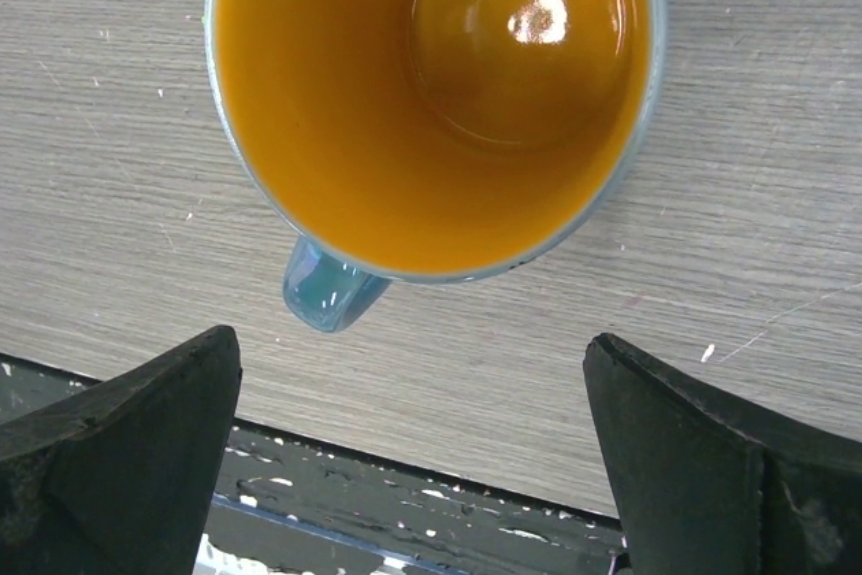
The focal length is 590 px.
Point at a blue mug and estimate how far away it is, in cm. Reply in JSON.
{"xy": [532, 88], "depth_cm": 20.2}
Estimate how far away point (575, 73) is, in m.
0.196
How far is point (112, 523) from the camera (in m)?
0.088
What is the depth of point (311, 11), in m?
0.134
